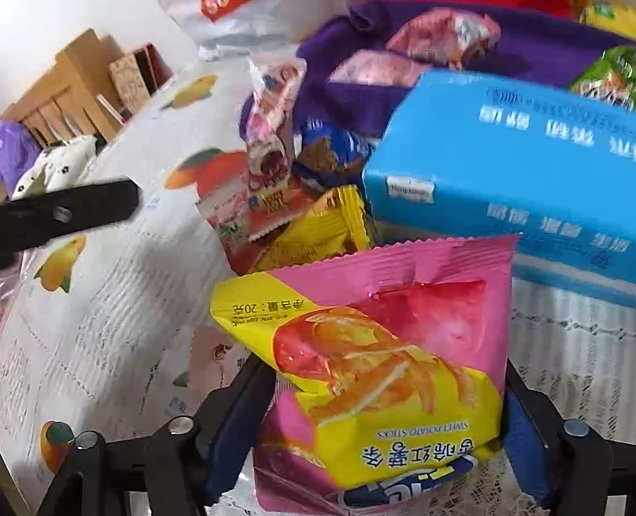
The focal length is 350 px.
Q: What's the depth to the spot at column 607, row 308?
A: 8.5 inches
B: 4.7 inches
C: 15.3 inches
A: B
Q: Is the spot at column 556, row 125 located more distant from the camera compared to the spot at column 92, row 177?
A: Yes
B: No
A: B
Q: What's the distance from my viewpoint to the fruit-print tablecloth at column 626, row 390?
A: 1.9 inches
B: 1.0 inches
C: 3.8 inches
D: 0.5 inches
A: C
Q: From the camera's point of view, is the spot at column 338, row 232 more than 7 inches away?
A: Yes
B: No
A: B
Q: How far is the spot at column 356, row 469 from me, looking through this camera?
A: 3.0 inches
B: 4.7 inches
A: A
